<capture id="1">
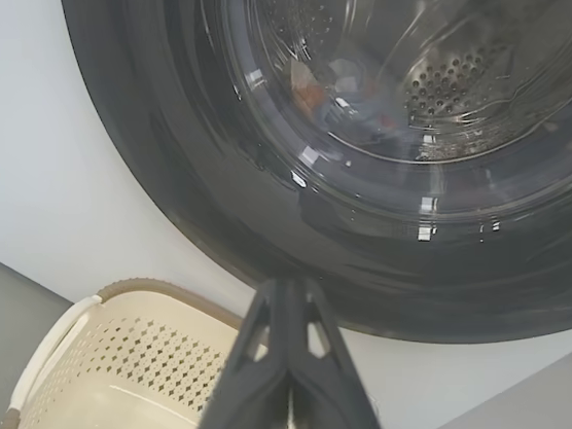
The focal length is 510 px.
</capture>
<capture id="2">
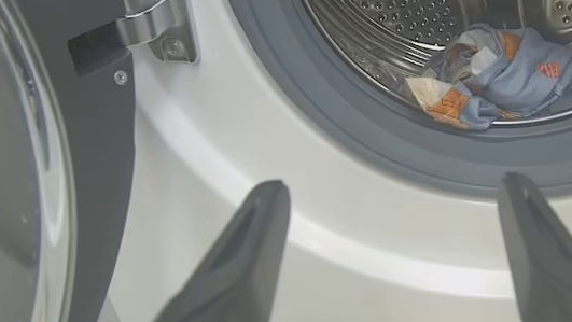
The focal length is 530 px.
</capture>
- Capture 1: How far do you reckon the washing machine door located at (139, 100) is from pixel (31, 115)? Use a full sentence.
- The Euclidean distance from the washing machine door located at (139, 100) to pixel (31, 115) measures 11.8 centimetres.
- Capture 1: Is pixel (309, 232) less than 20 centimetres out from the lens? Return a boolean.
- false
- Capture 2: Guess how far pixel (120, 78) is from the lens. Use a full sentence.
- Pixel (120, 78) is at a depth of 27.7 centimetres.
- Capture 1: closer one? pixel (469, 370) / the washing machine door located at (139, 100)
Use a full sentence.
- Of the two, pixel (469, 370) and the washing machine door located at (139, 100), the one nearest the camera is the washing machine door located at (139, 100).
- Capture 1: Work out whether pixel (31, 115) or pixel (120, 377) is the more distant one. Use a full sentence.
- Of pixel (31, 115) and pixel (120, 377), the one sitting further away is pixel (120, 377).
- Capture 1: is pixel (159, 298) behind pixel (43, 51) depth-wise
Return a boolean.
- true
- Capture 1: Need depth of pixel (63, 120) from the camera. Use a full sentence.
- From the lens, pixel (63, 120) is about 39.7 centimetres away.
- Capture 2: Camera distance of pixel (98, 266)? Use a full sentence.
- The z-distance from the camera to pixel (98, 266) is 29.9 centimetres.
